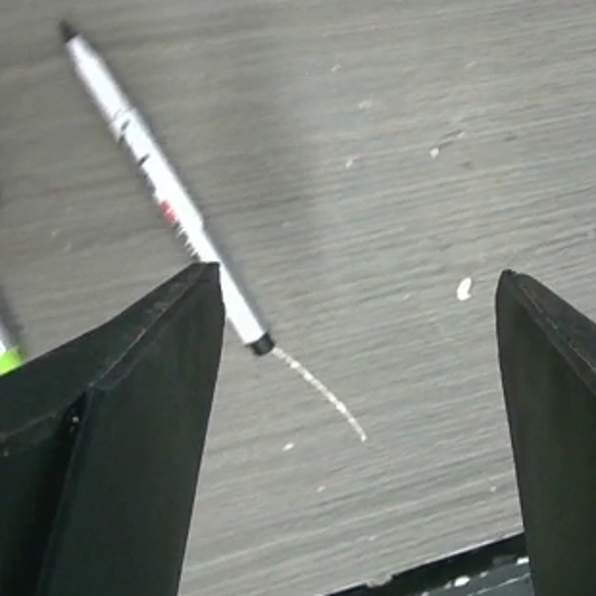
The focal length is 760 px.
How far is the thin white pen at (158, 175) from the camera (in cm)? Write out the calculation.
Real span ~ 13.6 cm
Endpoints: (63, 23), (268, 351)
Span in the image = sqrt((268 - 63)**2 + (351 - 23)**2) = 387 px
Distance = focal length * real span / span in the image = 760 * 13.6 / 387 = 26.7 cm
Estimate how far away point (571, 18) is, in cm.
30.2
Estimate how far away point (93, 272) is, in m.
0.264
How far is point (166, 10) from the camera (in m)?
0.259
